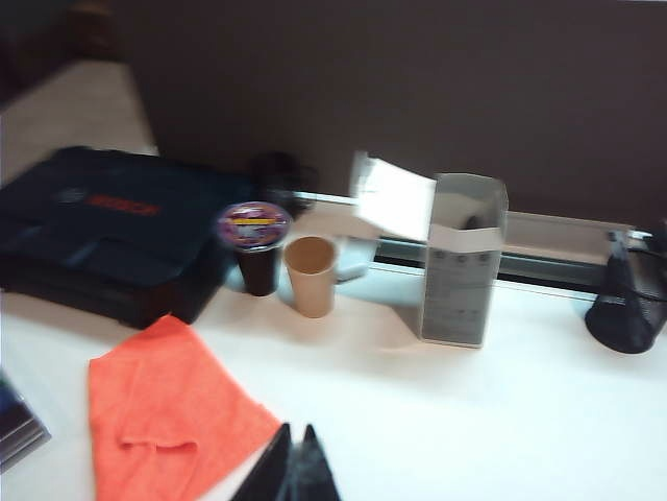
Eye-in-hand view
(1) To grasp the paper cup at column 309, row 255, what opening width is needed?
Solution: 57 millimetres
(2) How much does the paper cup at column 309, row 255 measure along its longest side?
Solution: 108 millimetres
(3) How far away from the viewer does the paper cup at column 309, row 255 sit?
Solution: 636 millimetres
